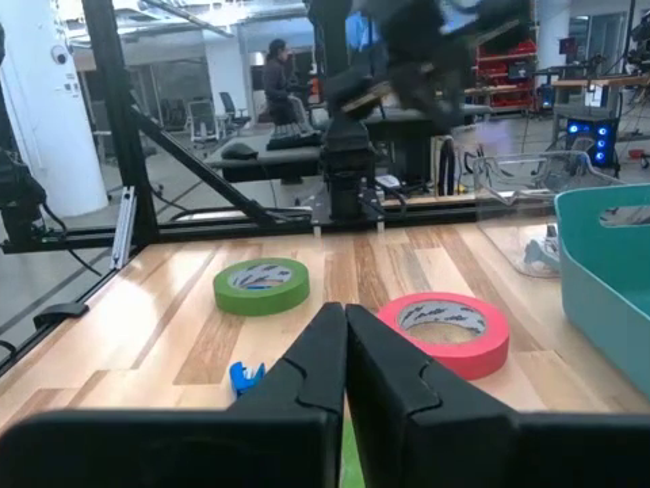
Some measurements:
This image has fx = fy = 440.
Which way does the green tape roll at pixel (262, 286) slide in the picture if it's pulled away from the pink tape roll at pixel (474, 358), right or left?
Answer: Left
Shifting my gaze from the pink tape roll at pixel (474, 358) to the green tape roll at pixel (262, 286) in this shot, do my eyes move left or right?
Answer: Left
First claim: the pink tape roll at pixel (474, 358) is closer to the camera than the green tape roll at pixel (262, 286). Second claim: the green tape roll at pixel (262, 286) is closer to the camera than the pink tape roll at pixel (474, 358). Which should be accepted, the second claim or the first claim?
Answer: The first claim
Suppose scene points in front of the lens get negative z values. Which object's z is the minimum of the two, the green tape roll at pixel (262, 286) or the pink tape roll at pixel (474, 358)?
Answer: The green tape roll
